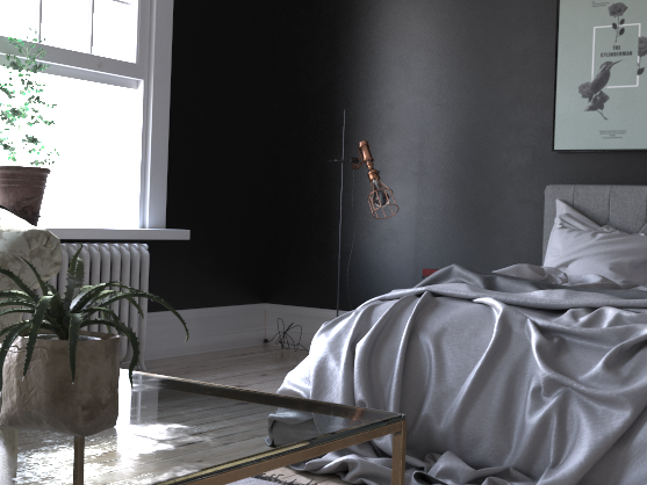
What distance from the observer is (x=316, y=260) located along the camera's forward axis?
798cm

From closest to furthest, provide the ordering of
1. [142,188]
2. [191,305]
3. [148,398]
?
[148,398] → [142,188] → [191,305]

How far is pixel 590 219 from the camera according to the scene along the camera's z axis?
6.66 m

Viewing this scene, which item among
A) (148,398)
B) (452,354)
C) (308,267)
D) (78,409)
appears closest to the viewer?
(78,409)

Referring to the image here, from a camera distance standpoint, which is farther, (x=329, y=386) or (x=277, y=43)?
(x=277, y=43)

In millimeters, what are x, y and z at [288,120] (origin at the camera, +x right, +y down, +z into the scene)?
(-277, -968, 8118)

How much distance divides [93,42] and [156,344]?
2.11 m

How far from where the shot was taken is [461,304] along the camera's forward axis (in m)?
4.65

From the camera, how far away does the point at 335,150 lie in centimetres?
789

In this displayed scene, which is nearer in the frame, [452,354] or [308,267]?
[452,354]

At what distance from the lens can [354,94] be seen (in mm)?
7795

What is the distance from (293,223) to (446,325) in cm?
376

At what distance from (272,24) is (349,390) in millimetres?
4518

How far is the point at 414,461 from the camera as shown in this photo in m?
4.09

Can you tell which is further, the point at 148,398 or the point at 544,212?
the point at 544,212

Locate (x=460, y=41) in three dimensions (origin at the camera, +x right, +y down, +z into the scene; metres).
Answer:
(0.97, -1.43, 7.33)

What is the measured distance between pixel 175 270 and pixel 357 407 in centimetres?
494

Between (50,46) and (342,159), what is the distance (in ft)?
8.45

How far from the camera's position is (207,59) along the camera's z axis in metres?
7.49

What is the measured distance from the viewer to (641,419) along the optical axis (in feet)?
12.5

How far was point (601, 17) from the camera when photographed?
6747mm

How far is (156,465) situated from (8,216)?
2601 millimetres

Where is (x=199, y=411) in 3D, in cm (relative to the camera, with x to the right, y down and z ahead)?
(-29, 39, 236)
